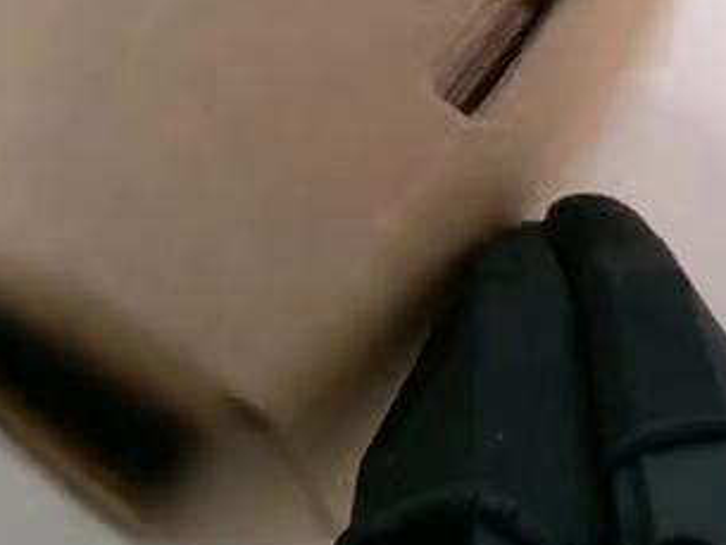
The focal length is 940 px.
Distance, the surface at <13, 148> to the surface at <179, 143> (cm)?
1.2 centimeters.
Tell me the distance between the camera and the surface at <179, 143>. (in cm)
7.5 centimeters.
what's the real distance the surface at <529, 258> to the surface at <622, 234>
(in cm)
0.8 centimeters.
